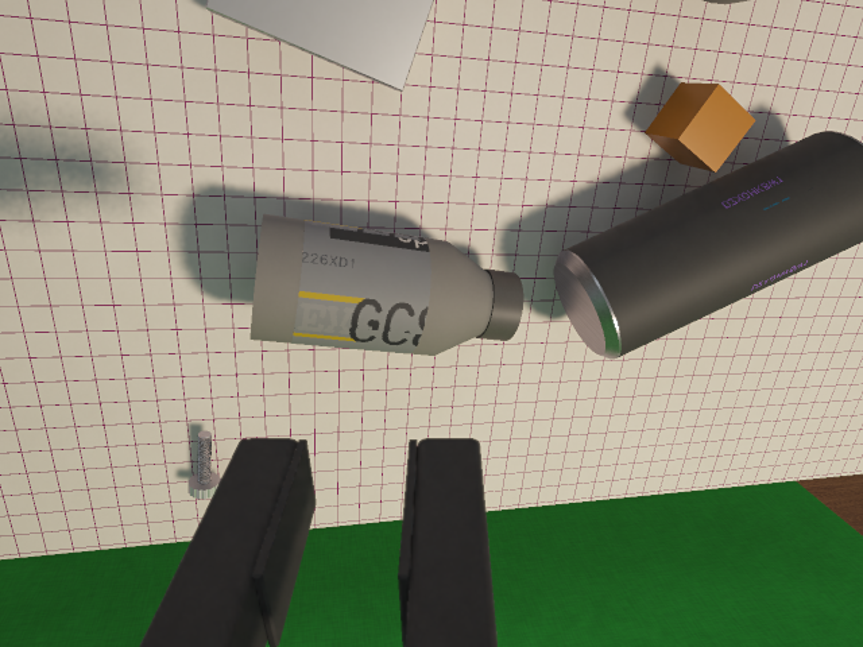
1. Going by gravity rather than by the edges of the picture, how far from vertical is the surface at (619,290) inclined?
58 deg.
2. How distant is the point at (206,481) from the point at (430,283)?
6 inches.
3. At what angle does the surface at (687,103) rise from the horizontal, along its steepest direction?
90 deg.
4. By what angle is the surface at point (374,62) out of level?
0 deg.
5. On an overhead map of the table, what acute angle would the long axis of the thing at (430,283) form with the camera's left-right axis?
12 deg.
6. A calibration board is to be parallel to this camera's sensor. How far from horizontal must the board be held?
27 deg.
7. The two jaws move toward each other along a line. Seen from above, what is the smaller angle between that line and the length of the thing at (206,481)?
80 deg.
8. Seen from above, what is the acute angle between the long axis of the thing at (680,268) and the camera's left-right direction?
22 deg.
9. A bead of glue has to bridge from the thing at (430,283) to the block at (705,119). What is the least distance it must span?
3 inches.
